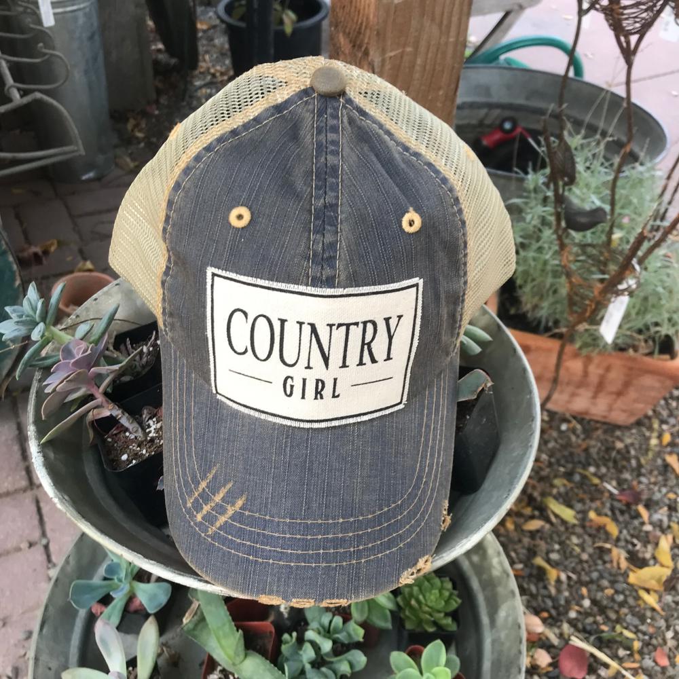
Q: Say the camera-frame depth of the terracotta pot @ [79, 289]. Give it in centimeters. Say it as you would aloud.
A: eighty centimetres
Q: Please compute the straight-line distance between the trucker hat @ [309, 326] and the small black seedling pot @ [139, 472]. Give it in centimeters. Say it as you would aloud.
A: fifteen centimetres
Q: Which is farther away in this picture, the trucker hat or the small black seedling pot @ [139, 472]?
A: the small black seedling pot
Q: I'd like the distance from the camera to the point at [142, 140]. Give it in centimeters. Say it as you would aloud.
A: one hundred twelve centimetres
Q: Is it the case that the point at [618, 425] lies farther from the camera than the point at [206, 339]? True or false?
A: true
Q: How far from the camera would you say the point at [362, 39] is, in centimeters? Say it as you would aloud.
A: fifty-six centimetres
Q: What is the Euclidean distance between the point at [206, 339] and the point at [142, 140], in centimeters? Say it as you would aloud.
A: seventy centimetres
